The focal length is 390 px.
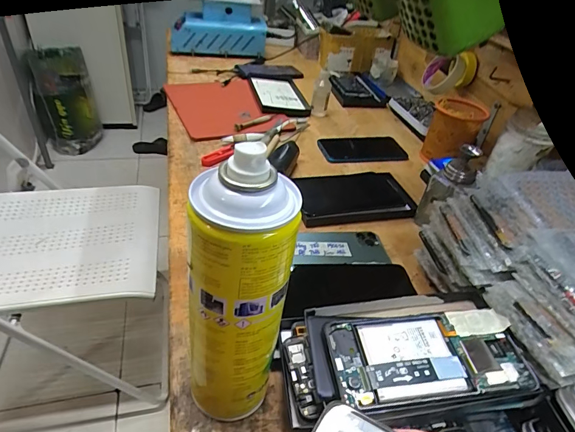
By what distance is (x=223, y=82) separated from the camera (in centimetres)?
77.3

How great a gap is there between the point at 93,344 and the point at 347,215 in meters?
0.90

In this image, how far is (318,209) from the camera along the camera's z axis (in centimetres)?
50.8

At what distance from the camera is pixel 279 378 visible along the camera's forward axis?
0.34 meters

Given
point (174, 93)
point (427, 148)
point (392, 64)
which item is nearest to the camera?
point (427, 148)

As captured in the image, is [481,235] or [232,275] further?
[481,235]

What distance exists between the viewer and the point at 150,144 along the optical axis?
172.8 centimetres

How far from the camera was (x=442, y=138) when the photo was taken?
0.62 metres

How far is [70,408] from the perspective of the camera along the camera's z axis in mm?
942

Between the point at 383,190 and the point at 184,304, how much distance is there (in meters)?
0.32

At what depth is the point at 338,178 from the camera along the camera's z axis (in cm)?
56.8

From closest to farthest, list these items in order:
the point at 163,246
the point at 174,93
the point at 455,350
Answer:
1. the point at 455,350
2. the point at 174,93
3. the point at 163,246

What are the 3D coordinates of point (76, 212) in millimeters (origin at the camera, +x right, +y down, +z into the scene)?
(-485, -9, 888)

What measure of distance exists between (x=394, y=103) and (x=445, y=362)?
59.2cm

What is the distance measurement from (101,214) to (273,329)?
0.76 m

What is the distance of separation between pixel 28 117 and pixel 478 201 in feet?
6.71

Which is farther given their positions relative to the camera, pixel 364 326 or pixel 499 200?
pixel 499 200

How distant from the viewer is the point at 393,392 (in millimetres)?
280

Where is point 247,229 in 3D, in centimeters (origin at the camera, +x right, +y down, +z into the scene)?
(-2.0, 0.7, 19.3)

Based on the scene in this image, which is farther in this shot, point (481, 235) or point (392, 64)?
point (392, 64)

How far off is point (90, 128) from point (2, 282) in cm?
107.3

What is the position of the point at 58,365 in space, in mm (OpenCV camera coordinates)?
(-586, 383, 989)

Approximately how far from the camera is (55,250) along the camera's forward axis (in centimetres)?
80.0
